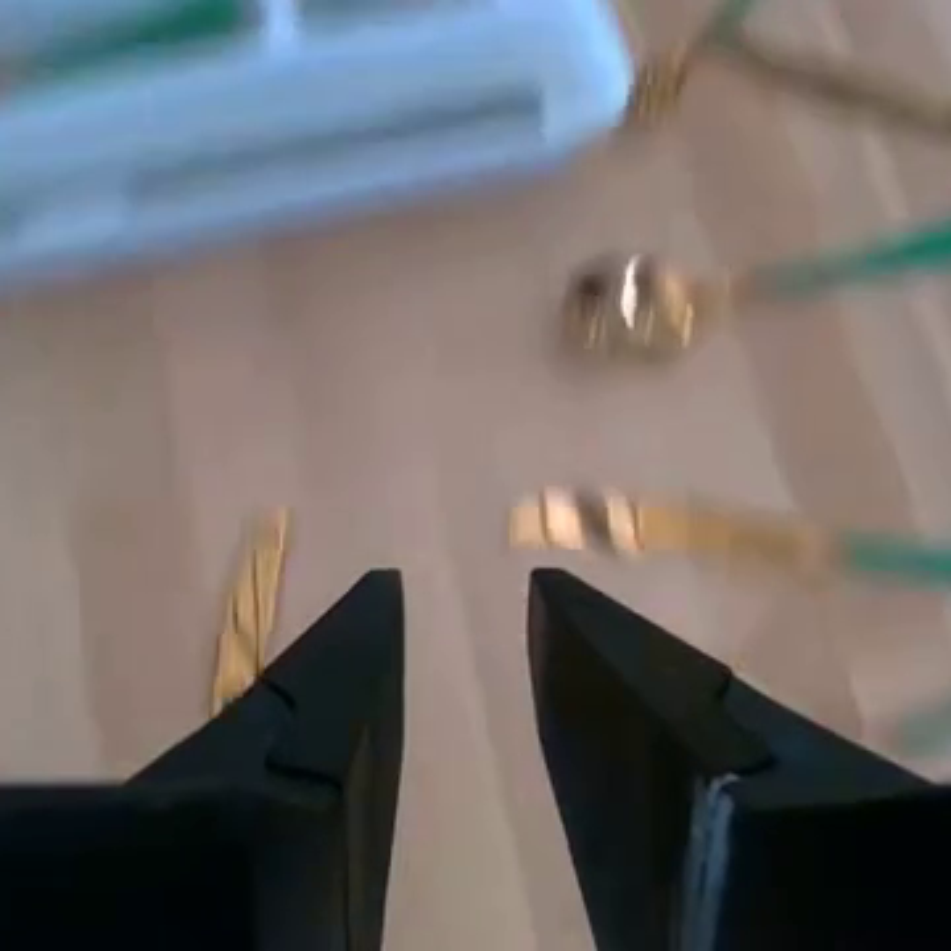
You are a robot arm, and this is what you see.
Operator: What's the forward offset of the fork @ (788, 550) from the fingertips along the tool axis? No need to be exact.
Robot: Around 21 cm
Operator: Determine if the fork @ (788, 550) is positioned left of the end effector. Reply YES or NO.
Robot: NO
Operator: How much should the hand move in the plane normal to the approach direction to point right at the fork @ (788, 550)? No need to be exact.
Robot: Right 14 cm / down 9 cm
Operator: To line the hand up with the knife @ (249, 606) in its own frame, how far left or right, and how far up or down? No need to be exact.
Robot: Left 6 cm / down 10 cm
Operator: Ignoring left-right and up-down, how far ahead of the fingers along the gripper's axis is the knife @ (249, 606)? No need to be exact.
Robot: Around 19 cm
